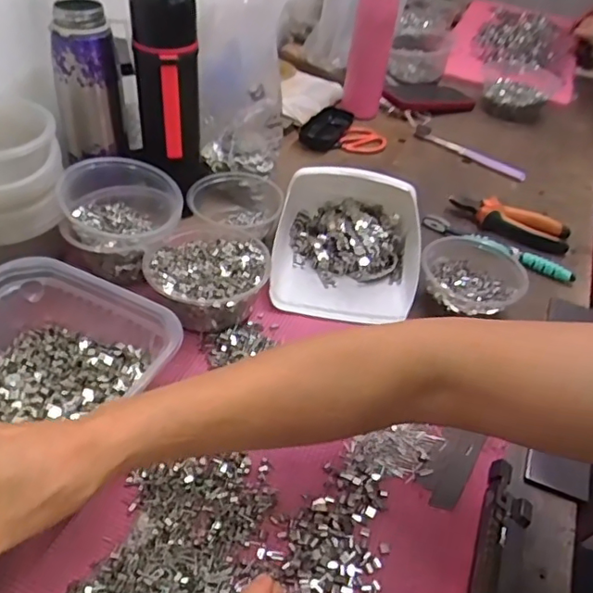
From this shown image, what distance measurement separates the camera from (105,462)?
30.2 centimetres

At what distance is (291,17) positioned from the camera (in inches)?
46.76

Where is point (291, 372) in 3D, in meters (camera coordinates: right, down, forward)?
(-0.003, 0.046, 0.352)

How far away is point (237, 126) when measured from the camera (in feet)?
2.403

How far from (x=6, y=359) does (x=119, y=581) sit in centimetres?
21.4

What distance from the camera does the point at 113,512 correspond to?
1.347 ft

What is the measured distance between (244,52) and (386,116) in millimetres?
354

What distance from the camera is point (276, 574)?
1.268ft

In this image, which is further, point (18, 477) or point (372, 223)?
point (372, 223)

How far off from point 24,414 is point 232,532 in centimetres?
19.1

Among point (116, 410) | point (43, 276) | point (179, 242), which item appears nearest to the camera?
point (116, 410)

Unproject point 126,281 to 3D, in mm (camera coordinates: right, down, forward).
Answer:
(-170, -15, 574)

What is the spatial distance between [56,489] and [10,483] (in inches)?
0.83

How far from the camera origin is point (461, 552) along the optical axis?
41.2 centimetres

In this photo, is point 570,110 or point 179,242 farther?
point 570,110

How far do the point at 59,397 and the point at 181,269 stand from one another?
0.499ft

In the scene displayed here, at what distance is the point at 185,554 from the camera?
0.386 meters

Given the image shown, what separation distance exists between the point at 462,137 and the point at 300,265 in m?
0.441

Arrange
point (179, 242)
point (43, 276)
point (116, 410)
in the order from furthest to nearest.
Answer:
1. point (179, 242)
2. point (43, 276)
3. point (116, 410)

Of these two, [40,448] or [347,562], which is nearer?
[40,448]

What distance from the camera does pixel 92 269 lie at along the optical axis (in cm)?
55.9

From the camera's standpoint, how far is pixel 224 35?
24.96 inches

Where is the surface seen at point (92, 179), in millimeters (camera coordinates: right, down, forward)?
(-222, -127, 624)
